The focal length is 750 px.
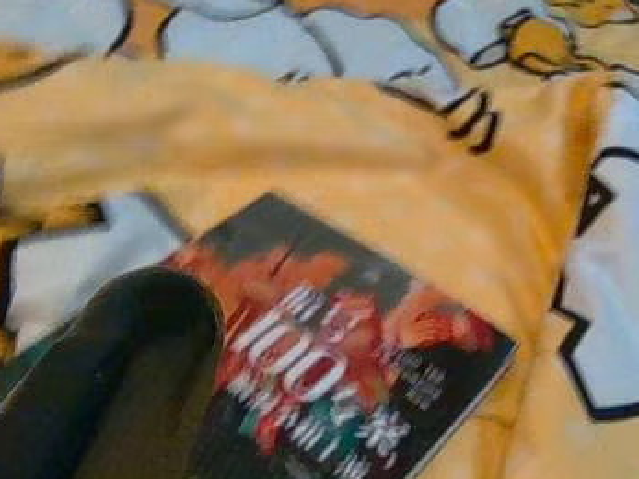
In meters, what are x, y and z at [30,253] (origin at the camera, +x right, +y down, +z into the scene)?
(-0.114, 0.006, 0.308)

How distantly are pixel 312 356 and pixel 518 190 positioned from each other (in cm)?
13.7

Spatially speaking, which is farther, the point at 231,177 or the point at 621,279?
the point at 231,177

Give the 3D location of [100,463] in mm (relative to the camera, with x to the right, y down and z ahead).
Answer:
(-19, 20, 68)

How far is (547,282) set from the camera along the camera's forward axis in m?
0.318

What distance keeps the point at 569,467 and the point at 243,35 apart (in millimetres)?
353

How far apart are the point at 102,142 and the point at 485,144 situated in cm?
18.3

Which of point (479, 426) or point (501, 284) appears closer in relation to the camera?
point (479, 426)

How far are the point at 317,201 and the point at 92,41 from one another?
20.0 cm

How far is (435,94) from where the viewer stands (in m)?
0.399

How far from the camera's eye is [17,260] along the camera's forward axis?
30.5 centimetres

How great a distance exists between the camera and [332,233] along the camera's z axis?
336 millimetres

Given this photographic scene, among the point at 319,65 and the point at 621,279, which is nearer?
the point at 621,279

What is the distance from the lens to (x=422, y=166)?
37.7 centimetres

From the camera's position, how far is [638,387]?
0.878ft

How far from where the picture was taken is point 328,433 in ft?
0.856

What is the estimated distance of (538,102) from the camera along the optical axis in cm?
36.5

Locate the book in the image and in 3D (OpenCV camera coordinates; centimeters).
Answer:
(277, 415), at (-1.5, 6.2, 26.6)
